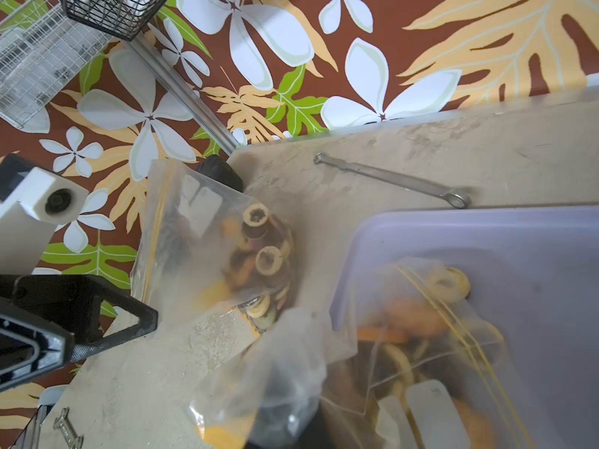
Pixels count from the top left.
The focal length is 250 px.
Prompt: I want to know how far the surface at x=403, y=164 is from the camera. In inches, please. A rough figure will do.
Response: about 12 in

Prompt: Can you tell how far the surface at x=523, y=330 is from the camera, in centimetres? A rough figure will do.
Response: about 16 cm

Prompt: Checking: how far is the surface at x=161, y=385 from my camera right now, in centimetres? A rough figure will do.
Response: about 34 cm

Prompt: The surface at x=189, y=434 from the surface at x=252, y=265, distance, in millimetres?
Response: about 186 mm

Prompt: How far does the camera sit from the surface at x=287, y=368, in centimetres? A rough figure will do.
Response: about 8 cm

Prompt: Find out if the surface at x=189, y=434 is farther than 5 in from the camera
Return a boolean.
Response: true

